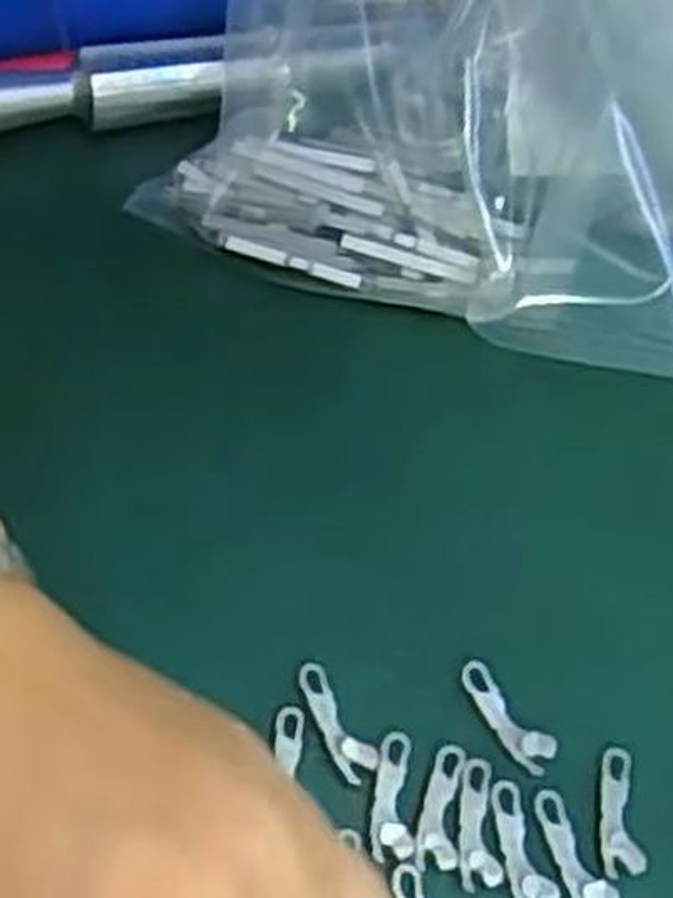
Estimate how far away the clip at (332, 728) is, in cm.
28.3
